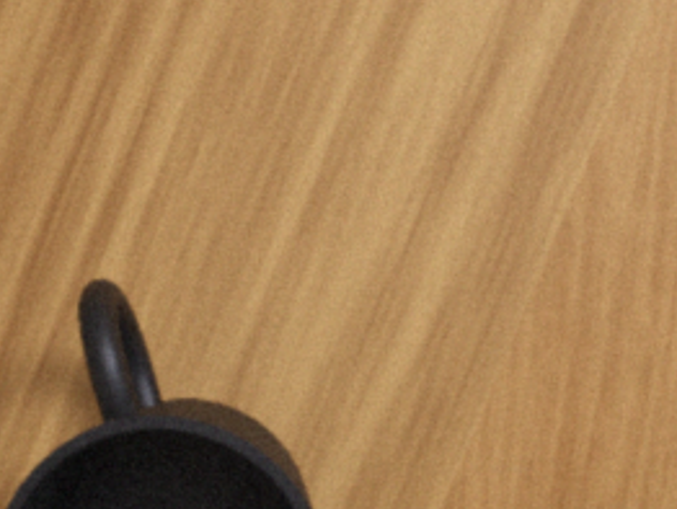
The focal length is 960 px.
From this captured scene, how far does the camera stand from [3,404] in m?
0.291

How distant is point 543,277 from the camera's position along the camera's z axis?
0.309 m

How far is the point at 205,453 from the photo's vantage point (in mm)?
291

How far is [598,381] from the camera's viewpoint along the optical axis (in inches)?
12.10

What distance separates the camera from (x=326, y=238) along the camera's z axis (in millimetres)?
305
